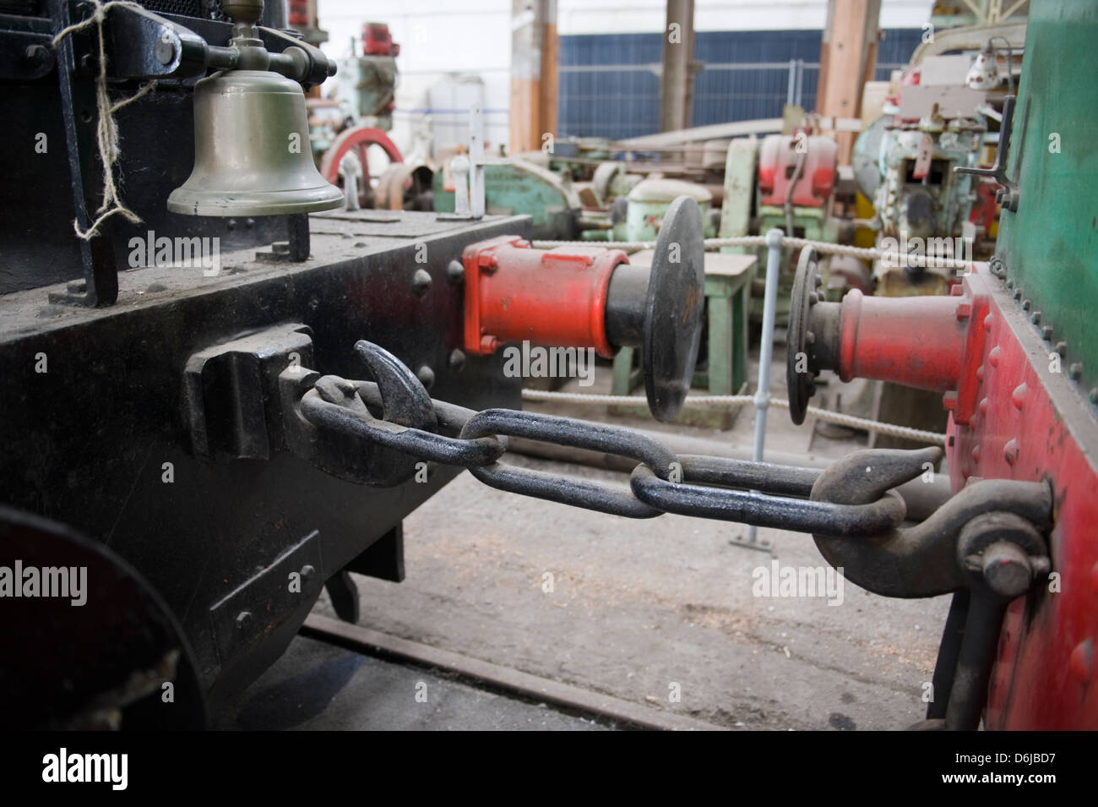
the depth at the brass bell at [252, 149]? 1.59 m
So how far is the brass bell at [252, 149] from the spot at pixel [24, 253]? 0.35 m
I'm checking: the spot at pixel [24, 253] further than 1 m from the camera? yes
